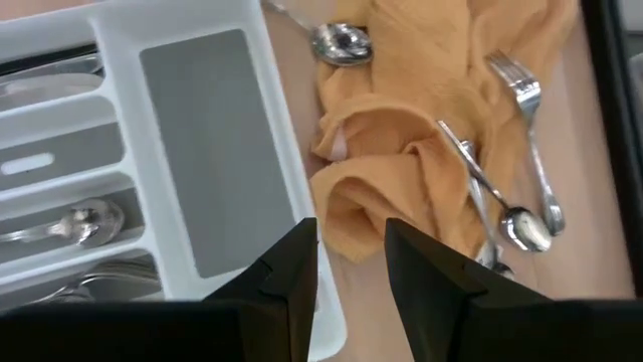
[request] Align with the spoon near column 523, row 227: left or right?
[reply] Right, as far as I can tell.
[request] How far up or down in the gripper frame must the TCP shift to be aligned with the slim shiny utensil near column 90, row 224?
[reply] Go 0.069 meters down.
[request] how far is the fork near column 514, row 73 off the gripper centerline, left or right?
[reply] My estimate is 0.170 meters right.
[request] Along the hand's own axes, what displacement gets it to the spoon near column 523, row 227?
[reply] You'd move 0.182 meters right, 0.093 meters down and 0.175 meters forward.
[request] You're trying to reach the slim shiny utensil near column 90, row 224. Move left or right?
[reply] From what I can see, left.
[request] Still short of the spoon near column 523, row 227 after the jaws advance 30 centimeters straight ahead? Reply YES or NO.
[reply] NO
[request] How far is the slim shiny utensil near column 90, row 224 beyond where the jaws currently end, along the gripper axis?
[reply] About 0.135 meters, forward only.
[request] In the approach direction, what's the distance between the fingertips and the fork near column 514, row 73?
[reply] Around 0.219 meters forward.
